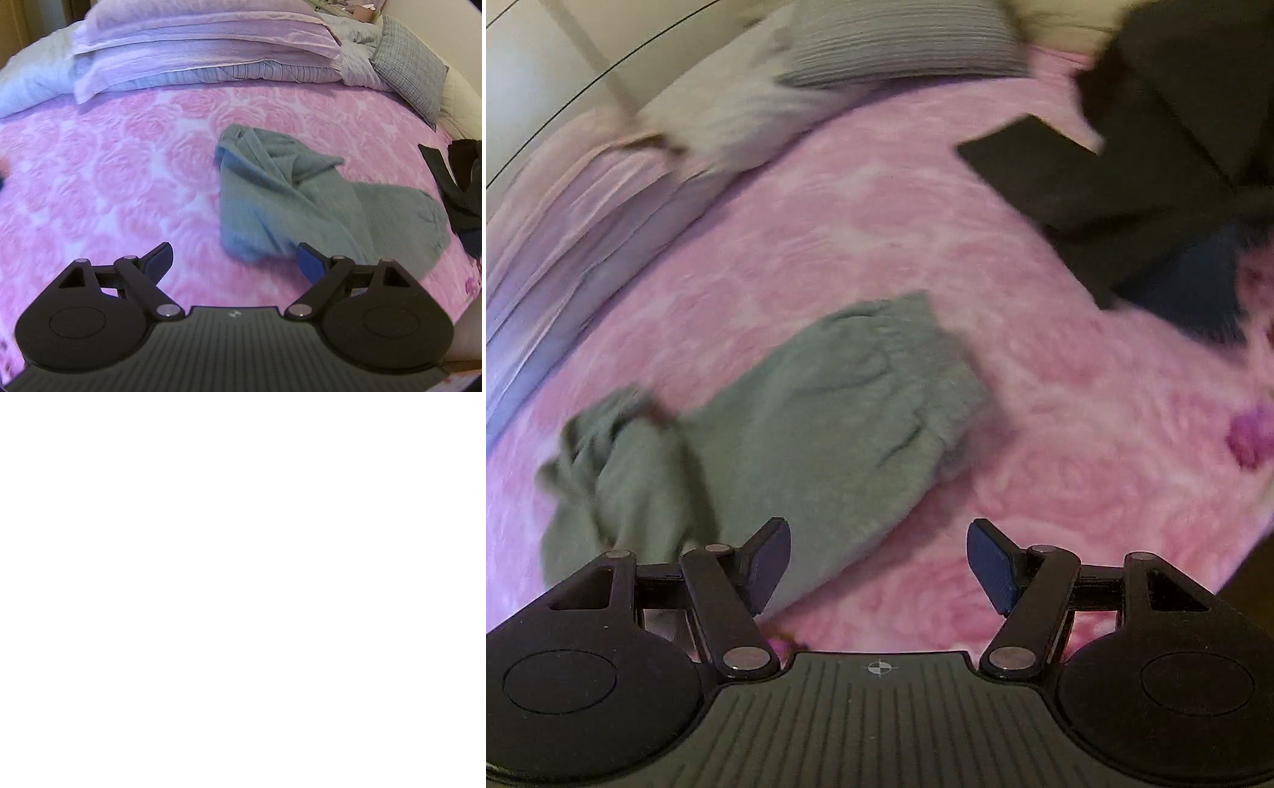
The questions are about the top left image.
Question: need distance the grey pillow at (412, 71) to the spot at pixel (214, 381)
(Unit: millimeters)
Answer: 1074 millimetres

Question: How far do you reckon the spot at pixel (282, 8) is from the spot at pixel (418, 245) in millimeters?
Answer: 647 millimetres

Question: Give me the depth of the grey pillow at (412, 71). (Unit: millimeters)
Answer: 619 millimetres

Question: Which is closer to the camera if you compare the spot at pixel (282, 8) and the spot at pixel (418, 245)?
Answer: The spot at pixel (418, 245)

